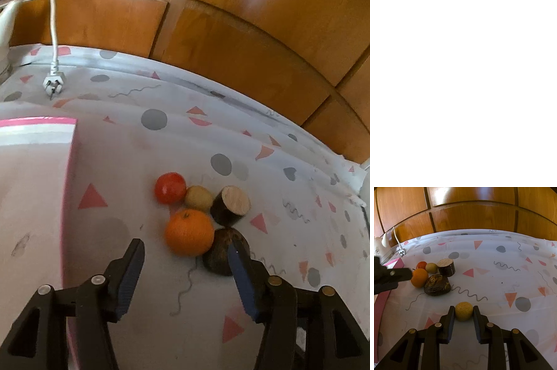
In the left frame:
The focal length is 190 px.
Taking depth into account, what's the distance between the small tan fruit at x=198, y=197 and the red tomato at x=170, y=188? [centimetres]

2.8

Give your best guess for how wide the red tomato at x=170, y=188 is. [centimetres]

2.9

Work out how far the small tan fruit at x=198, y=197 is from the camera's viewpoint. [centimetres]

17.3

